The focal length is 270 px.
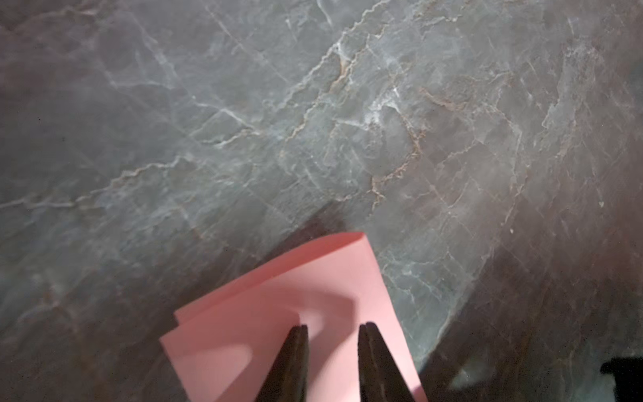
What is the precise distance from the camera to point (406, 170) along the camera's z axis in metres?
0.123

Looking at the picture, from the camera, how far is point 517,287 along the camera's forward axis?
0.471ft

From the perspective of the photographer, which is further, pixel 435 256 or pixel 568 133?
pixel 568 133

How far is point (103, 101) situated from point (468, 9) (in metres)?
0.178

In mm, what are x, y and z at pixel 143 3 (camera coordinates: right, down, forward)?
(-60, -63, 90)

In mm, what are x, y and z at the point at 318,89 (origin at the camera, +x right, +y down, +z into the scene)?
(-1, -44, 110)

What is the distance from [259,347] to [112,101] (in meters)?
0.088

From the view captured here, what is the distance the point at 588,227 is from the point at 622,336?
73mm

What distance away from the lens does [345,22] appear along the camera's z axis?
11.6 centimetres

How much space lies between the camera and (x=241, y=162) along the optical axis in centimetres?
9.9

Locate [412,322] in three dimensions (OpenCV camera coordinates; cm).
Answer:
(4.1, 5.0, 12.0)

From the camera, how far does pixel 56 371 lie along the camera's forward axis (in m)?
0.080

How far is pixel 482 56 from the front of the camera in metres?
0.144

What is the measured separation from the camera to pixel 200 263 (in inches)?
3.66

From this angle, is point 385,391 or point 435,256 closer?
point 385,391

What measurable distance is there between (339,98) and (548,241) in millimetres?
148

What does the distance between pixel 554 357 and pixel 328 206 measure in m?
0.158

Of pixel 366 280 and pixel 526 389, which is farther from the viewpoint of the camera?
pixel 526 389

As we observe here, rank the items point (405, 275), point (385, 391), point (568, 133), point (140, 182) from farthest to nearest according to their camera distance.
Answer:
1. point (568, 133)
2. point (405, 275)
3. point (140, 182)
4. point (385, 391)

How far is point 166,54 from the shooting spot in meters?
0.092

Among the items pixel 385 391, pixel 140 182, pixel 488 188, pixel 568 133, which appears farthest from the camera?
pixel 568 133

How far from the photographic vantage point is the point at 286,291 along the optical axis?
3.68 inches
